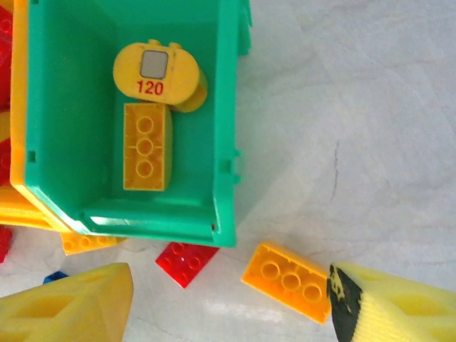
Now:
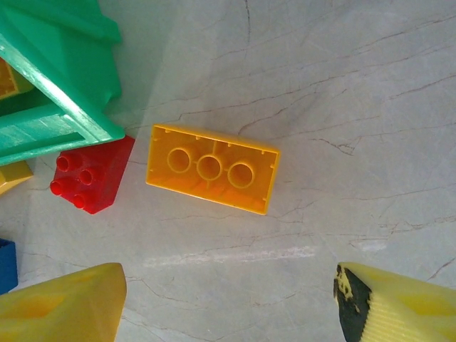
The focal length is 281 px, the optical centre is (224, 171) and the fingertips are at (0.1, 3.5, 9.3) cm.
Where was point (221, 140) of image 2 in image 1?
[305, 266]
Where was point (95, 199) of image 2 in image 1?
[192, 278]
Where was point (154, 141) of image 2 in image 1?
[257, 254]
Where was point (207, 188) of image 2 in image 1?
[285, 296]
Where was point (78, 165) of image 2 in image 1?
[189, 253]
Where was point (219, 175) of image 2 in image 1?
[296, 289]
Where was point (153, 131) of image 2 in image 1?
[259, 247]
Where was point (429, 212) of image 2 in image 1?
out of view
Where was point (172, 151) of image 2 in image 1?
[267, 263]
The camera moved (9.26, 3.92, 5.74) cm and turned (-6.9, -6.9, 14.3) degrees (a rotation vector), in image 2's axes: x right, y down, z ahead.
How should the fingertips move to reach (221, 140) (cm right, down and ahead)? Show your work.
Same point in image 1: (305, 266)
Lens distortion: small
With the camera's turn undone = (305, 266) rotated by (6.9, 6.9, -14.3) degrees = (357, 206)
Disparity in x = 357 - 221 = 136 px
Pixels from centre = 357 - 224 = 133 px
Depth = (focal length × move right - pixels from centre × move ahead) / disparity = (281 × 9.26 - 133 × 5.74) / 136 = (2602.06 - 763.42) / 136 = 1838.64 / 136 = 13.5 cm
Right of the camera = (x - centre x) × depth / focal length = (221 - 224) × 13.5 / 281 = -0.1 cm
Down from the camera = (y - centre y) × depth / focal length = (140 - 171) × 13.5 / 281 = -1.5 cm
From the fingertips = (right, down, depth) - fingertips = (-0.1, -1.5, 13.5) - (0.1, 3.5, 9.3) = (-0.2, -5.0, 4.2) cm
Is that point where the fingertips would close? no
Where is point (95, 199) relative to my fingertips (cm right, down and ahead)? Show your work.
Same point in image 1: (192, 278)
Lens distortion: small
With the camera's turn undone = (192, 278) rotated by (6.9, 6.9, -14.3) degrees = (248, 241)
Disparity in x = 248 - 95 = 153 px
Pixels from centre = 248 - 224 = 24 px
Depth = (focal length × move right - pixels from centre × move ahead) / disparity = (281 × 9.26 - 24 × 5.74) / 153 = (2602.06 - 137.76) / 153 = 2464.3 / 153 = 16.1 cm
Right of the camera = (x - centre x) × depth / focal length = (95 - 224) × 16.1 / 281 = -7.4 cm
Down from the camera = (y - centre y) × depth / focal length = (199 - 171) × 16.1 / 281 = 1.6 cm
From the fingertips = (right, down, depth) - fingertips = (-7.4, 1.6, 16.1) - (0.1, 3.5, 9.3) = (-7.5, -1.9, 6.8) cm
Is that point where the fingertips would close? no
